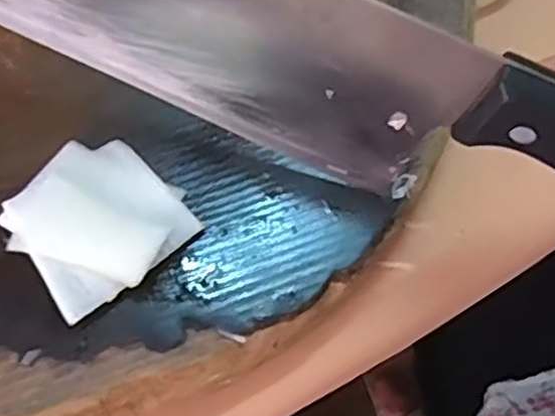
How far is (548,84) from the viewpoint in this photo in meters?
0.19

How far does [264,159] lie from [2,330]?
110 mm

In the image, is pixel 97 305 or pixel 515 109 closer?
pixel 515 109

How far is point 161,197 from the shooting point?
0.834 ft

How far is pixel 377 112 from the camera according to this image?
8.90 inches

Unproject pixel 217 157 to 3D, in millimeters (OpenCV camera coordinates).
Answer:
(-22, -19, 266)

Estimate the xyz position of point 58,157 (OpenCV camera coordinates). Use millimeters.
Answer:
(-79, -18, 259)

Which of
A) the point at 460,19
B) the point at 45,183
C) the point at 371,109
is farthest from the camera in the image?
the point at 460,19

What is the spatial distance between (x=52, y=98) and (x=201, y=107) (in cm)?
6.3

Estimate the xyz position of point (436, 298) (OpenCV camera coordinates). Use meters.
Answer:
(0.065, 0.037, 0.297)

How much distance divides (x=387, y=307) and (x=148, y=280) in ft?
0.34

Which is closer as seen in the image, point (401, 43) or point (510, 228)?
point (401, 43)

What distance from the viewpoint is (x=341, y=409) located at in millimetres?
951

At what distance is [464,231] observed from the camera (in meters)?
0.30

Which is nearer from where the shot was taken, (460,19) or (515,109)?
(515,109)

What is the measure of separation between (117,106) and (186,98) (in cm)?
3.5

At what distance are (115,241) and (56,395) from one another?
0.05m

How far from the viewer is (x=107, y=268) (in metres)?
0.24

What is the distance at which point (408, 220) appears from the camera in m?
0.30

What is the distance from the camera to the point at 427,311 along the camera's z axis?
29.6cm

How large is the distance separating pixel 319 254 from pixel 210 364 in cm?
5.4

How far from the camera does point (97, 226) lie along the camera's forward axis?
0.25 m

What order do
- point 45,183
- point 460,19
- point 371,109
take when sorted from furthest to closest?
point 460,19, point 45,183, point 371,109
